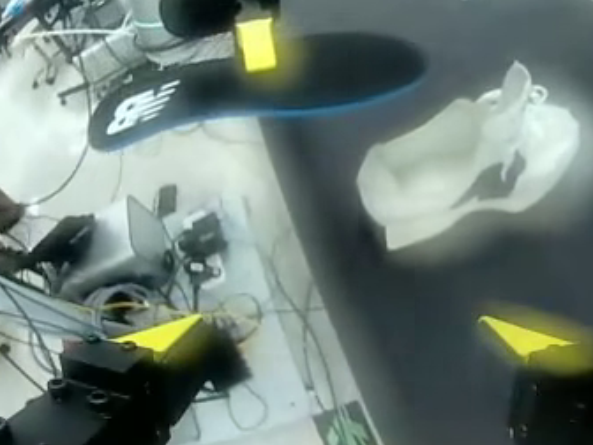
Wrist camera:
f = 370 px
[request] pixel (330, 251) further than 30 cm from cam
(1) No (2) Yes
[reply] (2) Yes
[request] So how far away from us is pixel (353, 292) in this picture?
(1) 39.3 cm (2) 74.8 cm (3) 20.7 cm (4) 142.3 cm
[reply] (1) 39.3 cm
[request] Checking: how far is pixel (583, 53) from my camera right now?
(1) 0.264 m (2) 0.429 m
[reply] (2) 0.429 m
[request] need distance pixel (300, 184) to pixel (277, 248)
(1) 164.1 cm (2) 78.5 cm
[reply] (2) 78.5 cm
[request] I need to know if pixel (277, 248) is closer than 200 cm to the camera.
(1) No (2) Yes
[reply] (2) Yes
